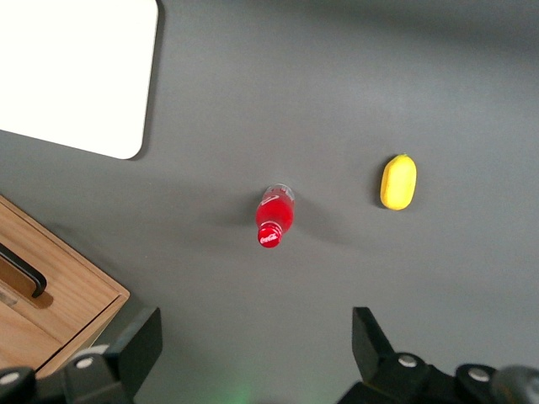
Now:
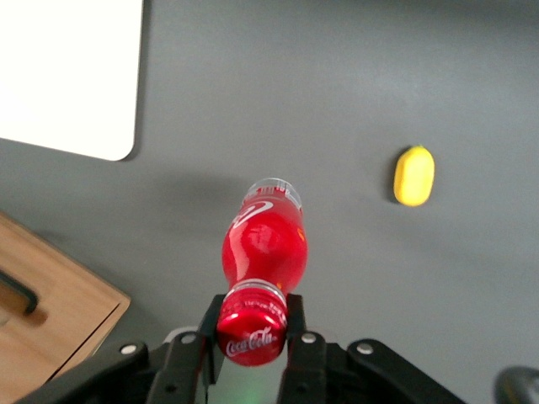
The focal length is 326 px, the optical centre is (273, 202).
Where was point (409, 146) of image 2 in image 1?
[395, 154]
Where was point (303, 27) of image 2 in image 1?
[300, 44]
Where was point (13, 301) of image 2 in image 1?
[22, 285]
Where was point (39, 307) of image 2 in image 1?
[46, 292]
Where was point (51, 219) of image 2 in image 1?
[61, 212]
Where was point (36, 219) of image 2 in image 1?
[47, 211]
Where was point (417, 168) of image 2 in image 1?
[400, 175]
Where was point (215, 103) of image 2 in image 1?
[218, 110]
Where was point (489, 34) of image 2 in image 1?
[467, 56]
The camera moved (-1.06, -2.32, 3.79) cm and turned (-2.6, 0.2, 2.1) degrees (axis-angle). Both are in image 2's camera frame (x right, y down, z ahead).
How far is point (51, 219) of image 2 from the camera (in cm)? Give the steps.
In image 1: (61, 212)
Lens distortion: small
Corrected for the turn = (61, 212) rotated by (2.6, -0.2, -2.1) degrees = (60, 205)
Shift in y = 205 − 219 = -14 px
Pixels from centre = 205 − 202 = 3 px
Depth = (focal length × move down − pixels from centre × move ahead) ÷ shift = (326 × (-2.32) − 3 × 3.79) ÷ (-14) = (-756.32 − 11.37) ÷ (-14) = -767.69 ÷ (-14) = 54.8 cm
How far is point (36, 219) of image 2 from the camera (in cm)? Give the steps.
In image 1: (47, 211)
Lens distortion: small
Corrected for the turn = (47, 211) rotated by (2.6, -0.2, -2.1) degrees = (46, 205)
Shift in y = 205 − 219 = -14 px
Pixels from centre = 205 − 202 = 3 px
Depth = (focal length × move down − pixels from centre × move ahead) ÷ shift = (326 × (-2.32) − 3 × 3.79) ÷ (-14) = (-756.32 − 11.37) ÷ (-14) = -767.69 ÷ (-14) = 54.8 cm
